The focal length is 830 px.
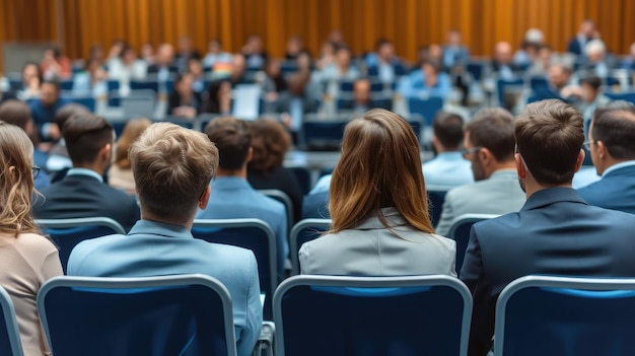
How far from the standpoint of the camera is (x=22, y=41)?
1905 centimetres

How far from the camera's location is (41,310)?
2158 millimetres

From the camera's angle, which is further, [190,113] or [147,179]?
[190,113]

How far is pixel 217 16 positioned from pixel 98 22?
2823mm

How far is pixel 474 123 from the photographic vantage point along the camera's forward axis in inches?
158

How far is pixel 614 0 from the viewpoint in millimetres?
18516

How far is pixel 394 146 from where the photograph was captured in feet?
7.97

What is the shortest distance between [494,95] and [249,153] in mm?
9386

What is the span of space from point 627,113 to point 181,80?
8.06 meters

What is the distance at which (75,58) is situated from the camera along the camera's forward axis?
777 inches

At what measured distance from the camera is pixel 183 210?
2.33m

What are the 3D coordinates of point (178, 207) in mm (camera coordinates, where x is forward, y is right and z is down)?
(2322, -390, 82)

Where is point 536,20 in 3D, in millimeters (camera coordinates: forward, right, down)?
(18672, 4915, -3535)

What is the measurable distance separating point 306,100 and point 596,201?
7.94 m

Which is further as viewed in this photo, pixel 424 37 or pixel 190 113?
pixel 424 37

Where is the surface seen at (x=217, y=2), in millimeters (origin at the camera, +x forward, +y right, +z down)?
(19641, -2363, -4151)

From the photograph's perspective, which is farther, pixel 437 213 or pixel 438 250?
pixel 437 213

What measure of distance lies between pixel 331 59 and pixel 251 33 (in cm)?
532

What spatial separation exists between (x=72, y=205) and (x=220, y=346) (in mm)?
1580

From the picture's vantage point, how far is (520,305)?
2.12 m

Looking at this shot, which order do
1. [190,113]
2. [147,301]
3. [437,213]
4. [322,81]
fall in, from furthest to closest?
[322,81], [190,113], [437,213], [147,301]

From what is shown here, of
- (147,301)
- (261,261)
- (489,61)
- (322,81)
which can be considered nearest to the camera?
(147,301)

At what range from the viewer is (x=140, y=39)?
64.8ft
